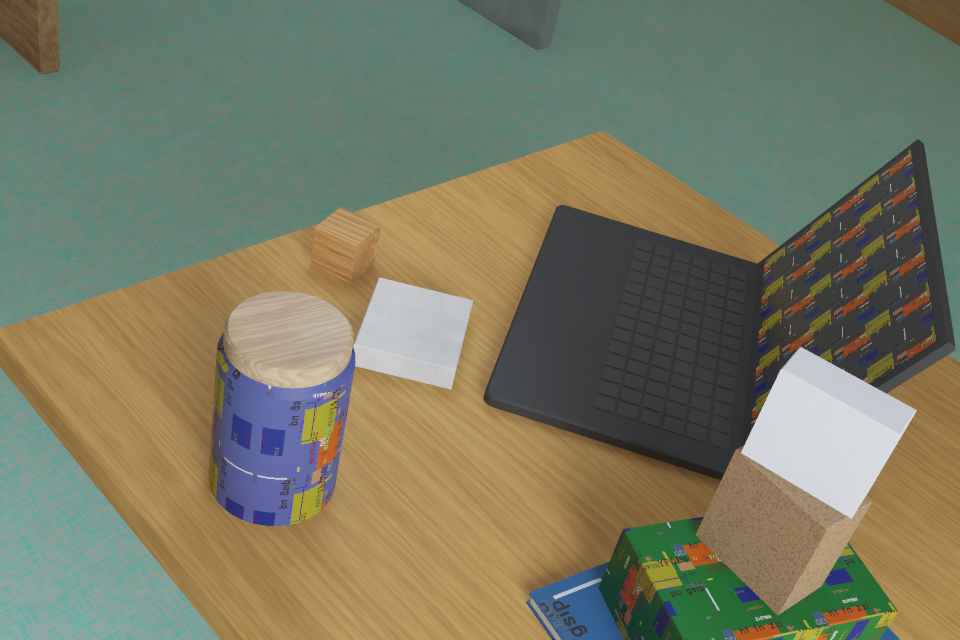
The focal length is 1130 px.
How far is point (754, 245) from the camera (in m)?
1.163
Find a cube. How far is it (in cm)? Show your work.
Position in the image: (345, 245)
Opposite edges: (331, 275), (358, 215)
Size in the image = √((358 − 331)² + (275 − 215)²) = 66 px
True size ≈ 5.8 cm
Distance from the camera = focal length × true size ÷ size in the image = 1130 × 5.8 ÷ 66 = 99.3 cm
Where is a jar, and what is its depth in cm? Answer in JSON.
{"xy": [280, 407], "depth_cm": 68.3}
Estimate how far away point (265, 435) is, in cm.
69.7
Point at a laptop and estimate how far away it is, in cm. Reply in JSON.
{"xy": [721, 321], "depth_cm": 102.4}
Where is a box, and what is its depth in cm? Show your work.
Position in the image: (774, 533)
Opposite edges: (710, 503), (835, 562)
Size in the image = √((835 − 710)² + (562 − 503)²) = 138 px
True size ≈ 8.1 cm
Distance from the camera = focal length × true size ÷ size in the image = 1130 × 8.1 ÷ 138 = 66.3 cm
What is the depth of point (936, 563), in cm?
85.2
